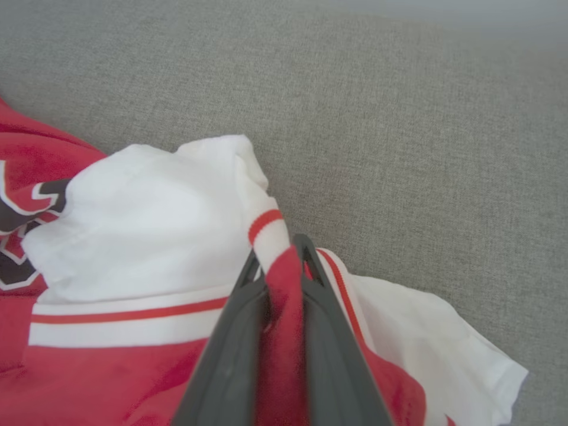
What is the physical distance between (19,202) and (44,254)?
27 millimetres

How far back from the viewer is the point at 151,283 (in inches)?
4.98

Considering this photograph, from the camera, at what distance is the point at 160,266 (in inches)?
5.01

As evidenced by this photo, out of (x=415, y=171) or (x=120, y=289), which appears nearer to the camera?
(x=120, y=289)

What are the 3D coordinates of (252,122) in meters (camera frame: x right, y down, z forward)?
(-0.019, -0.055, 0.182)

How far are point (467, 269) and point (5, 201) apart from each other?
9.14 inches

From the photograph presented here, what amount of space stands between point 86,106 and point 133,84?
0.108 feet

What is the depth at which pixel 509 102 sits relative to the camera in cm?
18.1

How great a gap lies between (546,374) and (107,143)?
27.9 centimetres

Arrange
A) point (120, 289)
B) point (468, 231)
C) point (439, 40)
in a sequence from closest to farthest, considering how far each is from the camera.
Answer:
point (120, 289) < point (468, 231) < point (439, 40)

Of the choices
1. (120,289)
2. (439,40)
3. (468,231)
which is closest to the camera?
(120,289)

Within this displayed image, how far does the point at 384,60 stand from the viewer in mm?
195

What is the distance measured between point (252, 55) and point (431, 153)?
132 mm

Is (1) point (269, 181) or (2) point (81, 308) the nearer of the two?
(2) point (81, 308)

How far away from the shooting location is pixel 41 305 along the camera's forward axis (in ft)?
0.449

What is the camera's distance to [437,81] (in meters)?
0.187

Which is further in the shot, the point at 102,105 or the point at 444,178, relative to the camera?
the point at 102,105

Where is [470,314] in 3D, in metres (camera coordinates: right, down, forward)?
(0.098, 0.053, 0.143)

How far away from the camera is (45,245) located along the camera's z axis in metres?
0.142

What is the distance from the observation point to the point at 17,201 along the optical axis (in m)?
0.136

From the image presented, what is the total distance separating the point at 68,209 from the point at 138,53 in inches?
4.93

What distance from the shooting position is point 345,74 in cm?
19.2

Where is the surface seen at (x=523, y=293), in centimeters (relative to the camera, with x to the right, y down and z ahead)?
(12.8, 4.3, 14.5)
